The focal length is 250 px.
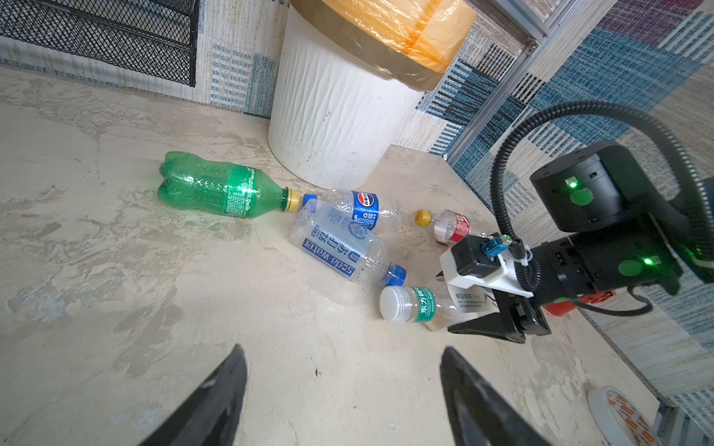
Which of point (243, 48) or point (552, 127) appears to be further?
point (552, 127)

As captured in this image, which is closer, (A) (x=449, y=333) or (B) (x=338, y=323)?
(B) (x=338, y=323)

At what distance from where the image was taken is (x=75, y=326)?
198 millimetres

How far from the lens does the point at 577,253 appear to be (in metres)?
0.240

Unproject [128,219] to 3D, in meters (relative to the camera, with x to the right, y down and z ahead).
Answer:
(-0.232, 0.004, 0.271)

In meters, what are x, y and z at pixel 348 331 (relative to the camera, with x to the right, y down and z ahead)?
(0.006, 0.128, 0.293)

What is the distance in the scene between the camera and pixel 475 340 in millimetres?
370

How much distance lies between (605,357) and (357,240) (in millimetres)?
576

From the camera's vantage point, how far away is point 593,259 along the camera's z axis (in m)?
0.229

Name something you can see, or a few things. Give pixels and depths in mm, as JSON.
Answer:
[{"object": "blue label", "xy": [364, 206], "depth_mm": 376}, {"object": "tape roll", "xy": [618, 417], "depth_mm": 359}]

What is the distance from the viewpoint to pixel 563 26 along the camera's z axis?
2.084 feet

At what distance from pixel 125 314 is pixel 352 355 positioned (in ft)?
0.714

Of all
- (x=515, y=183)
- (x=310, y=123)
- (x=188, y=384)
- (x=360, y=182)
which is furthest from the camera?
(x=515, y=183)

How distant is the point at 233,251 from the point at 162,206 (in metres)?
0.098

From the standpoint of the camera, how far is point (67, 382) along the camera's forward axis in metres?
0.178

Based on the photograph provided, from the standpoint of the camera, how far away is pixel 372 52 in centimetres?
29.3

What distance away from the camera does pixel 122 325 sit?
0.691 feet

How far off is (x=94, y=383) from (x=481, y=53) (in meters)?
0.886
